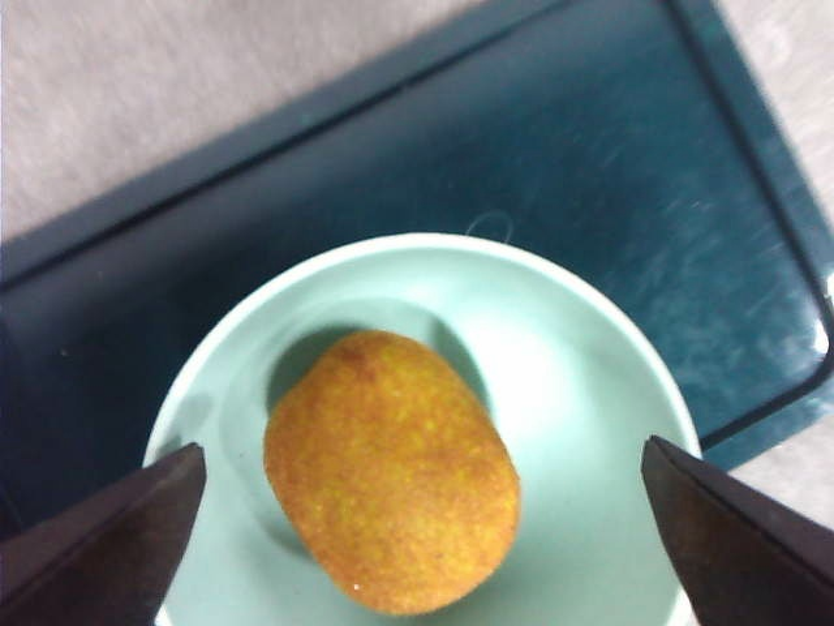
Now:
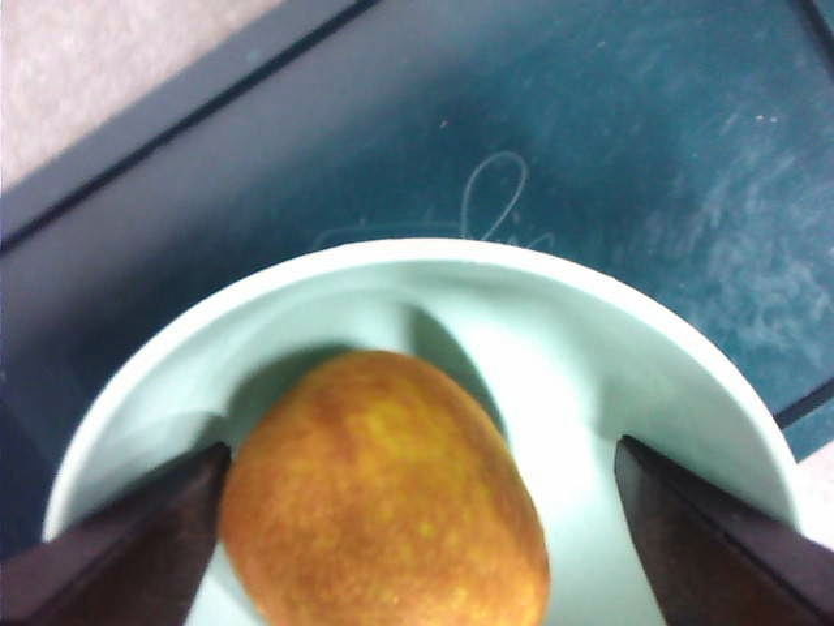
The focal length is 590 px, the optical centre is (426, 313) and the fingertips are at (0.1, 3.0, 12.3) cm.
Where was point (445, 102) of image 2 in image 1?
[452, 168]
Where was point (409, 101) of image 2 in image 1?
[424, 163]
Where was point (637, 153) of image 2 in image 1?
[600, 222]
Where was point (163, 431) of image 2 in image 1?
[219, 402]
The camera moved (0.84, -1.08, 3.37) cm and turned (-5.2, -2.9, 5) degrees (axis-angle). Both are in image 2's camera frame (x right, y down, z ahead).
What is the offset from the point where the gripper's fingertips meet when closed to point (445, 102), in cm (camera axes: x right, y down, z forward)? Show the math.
Match in image 1: (452, 168)
Lens distortion: small
Without the rotation = (452, 168) rotated by (5.2, 2.9, -5) degrees = (468, 106)
Disparity in x = 468 - 445 = 23 px
Pixels from centre = 468 - 426 = 42 px
Depth = (focal length * move right - pixels from centre * move ahead) / disparity = (590 * 0.84 - 42 * 3.37) / 23 = (495.6 - 141.54) / 23 = 354.06 / 23 = 15.4 cm
Right of the camera = (x - centre x) * depth / focal length = (445 - 426) * 15.4 / 590 = 0.5 cm
Down from the camera = (y - centre y) * depth / focal length = (102 - 313) * 15.4 / 590 = -5.5 cm
Offset = (right, down, depth) - fingertips = (0.5, -5.5, 15.4) - (0.1, 3.0, 12.3) = (0.4, -8.5, 3.1) cm
Between the fingers? no
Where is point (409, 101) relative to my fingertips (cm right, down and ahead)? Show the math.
Match in image 1: (424, 163)
Lens distortion: small
Without the rotation = (424, 163) rotated by (5.2, 2.9, -5) degrees = (438, 104)
Disparity in x = 438 - 409 = 29 px
Pixels from centre = 438 - 426 = 12 px
Depth = (focal length * move right - pixels from centre * move ahead) / disparity = (590 * 0.84 - 12 * 3.37) / 29 = (495.6 - 40.44) / 29 = 455.16 / 29 = 15.7 cm
Right of the camera = (x - centre x) * depth / focal length = (409 - 426) * 15.7 / 590 = -0.5 cm
Down from the camera = (y - centre y) * depth / focal length = (101 - 313) * 15.7 / 590 = -5.6 cm
Offset = (right, down, depth) - fingertips = (-0.5, -5.6, 15.7) - (0.1, 3.0, 12.3) = (-0.6, -8.6, 3.4) cm
Between the fingers? no
